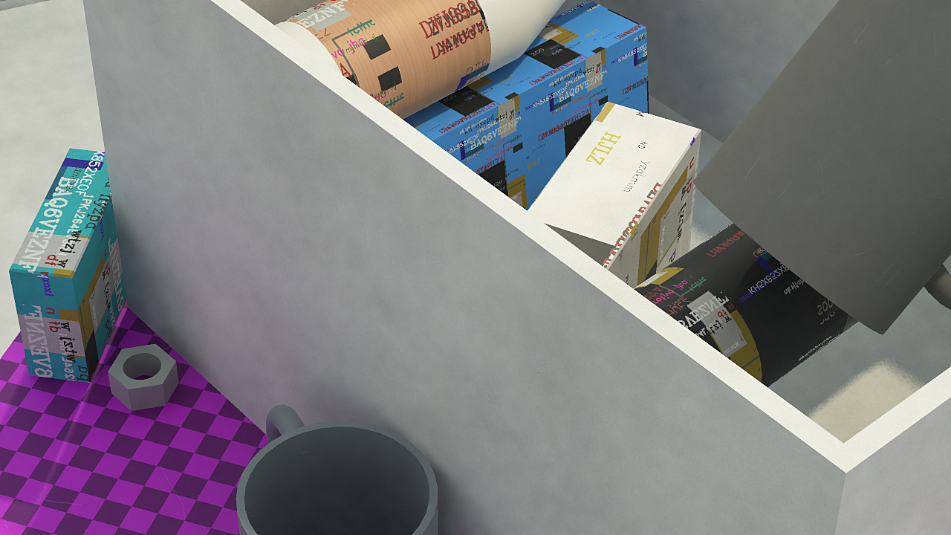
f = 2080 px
Find the depth of the box at pixel (70,273). -> 87.7 cm
To pick up the nut, how wide is it across? -> 2.9 cm
